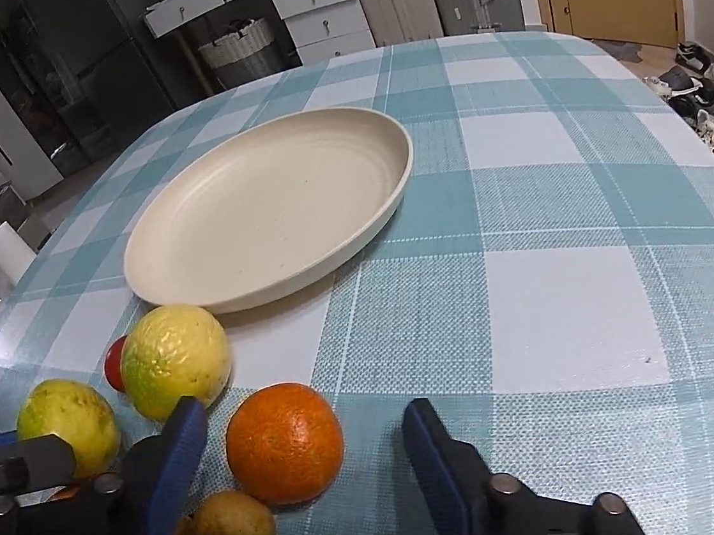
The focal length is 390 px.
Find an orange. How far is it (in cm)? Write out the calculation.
Pixel: (283, 440)
Endpoints: (226, 456), (341, 432)
Size in pixels = √((341 - 226)² + (456 - 432)²) = 117 px
True size ≈ 4.0 cm
Depth = focal length · true size / size in pixels = 390 · 4.0 / 117 = 13.3 cm
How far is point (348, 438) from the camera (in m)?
0.147
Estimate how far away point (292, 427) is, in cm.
12.4
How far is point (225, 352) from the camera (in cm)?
17.0
